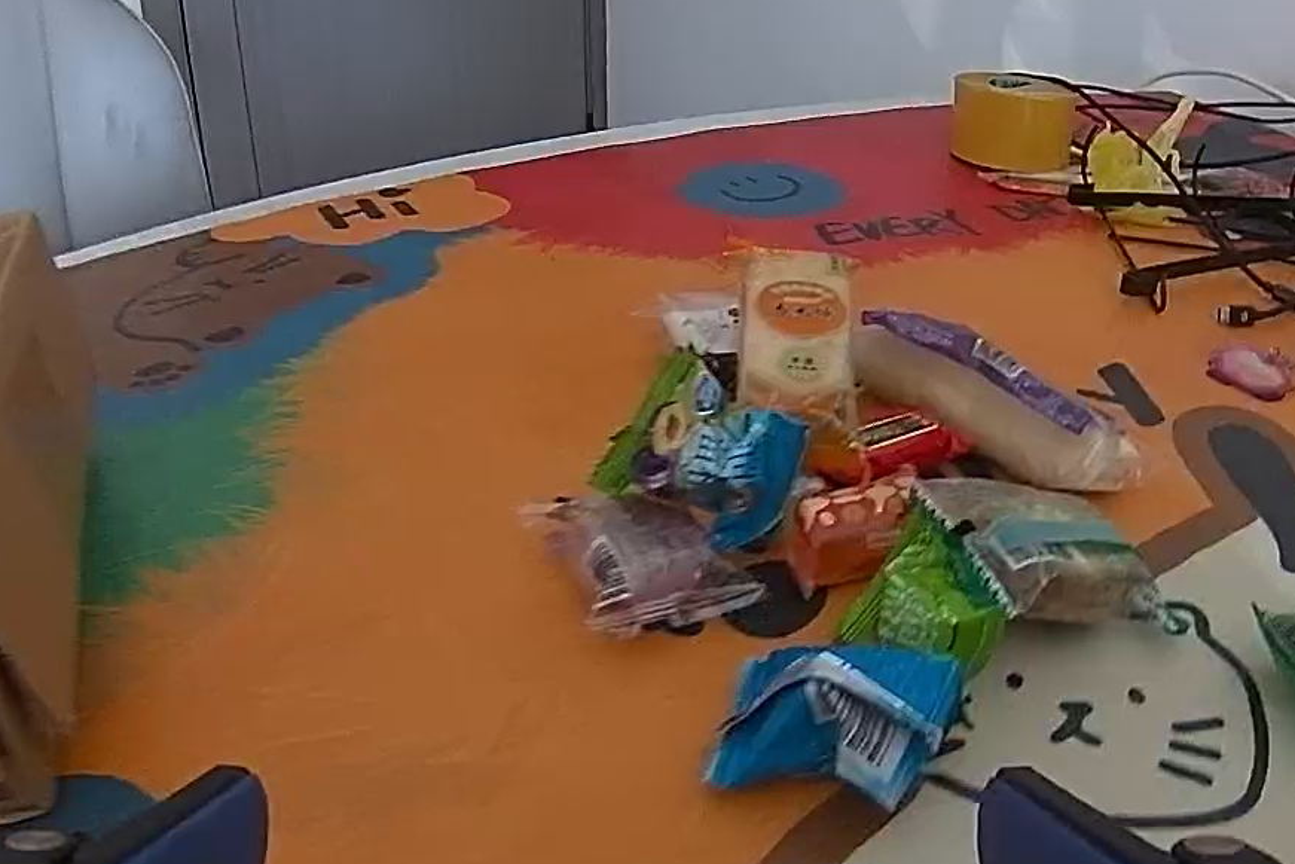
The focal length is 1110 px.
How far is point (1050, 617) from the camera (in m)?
0.304
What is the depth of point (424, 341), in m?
0.467
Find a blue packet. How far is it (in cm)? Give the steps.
Pixel: (866, 716)
Endpoints: (733, 705), (943, 736)
Apparent size = √((943 - 733)² + (736 - 705)²) = 212 px
True size ≈ 5.3 cm
Depth = focal length × true size / apparent size = 1110 × 5.3 / 212 = 27.8 cm
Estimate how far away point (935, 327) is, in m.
0.392
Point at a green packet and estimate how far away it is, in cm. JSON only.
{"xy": [924, 601], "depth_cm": 28.6}
